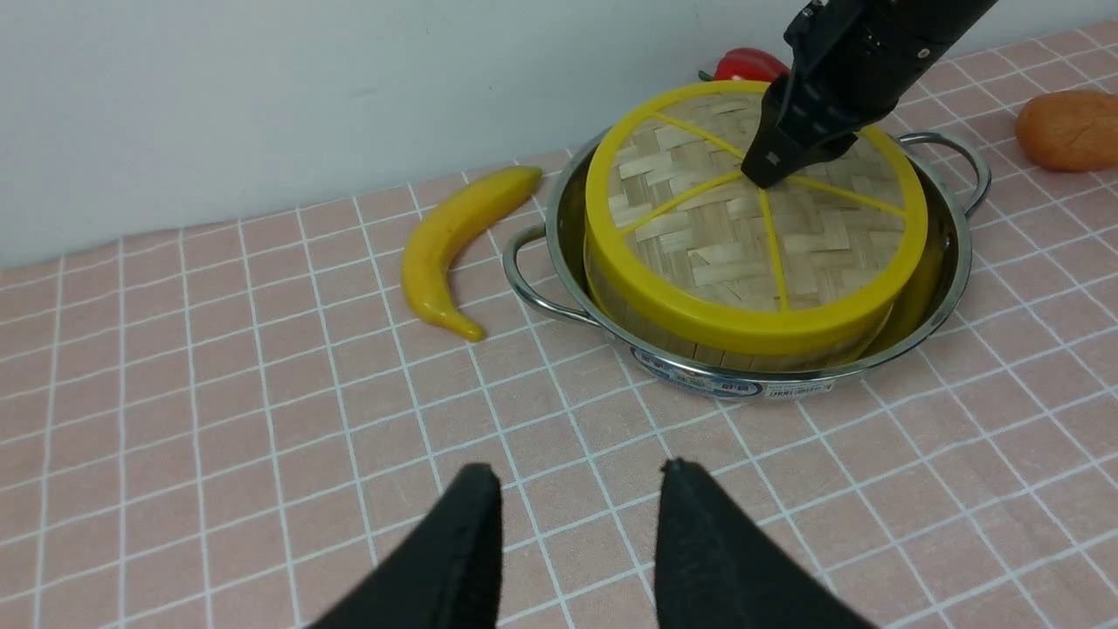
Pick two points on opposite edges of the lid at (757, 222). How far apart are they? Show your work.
Actual span ≈ 21.1 cm
Endpoints: (594, 156), (904, 283)
Span in pixels = sqrt((904 - 594)^2 + (283 - 156)^2) = 335 px
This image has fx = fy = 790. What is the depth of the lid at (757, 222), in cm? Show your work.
Distance = focal length * actual span / span in pixels = 790 * 21.1 / 335 = 49.8 cm
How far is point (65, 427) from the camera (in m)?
0.530
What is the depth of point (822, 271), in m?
0.477
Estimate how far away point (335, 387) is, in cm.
54.2
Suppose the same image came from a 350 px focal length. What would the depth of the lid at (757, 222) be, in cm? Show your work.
Distance = focal length * actual span / span in pixels = 350 * 21.1 / 335 = 22.0 cm
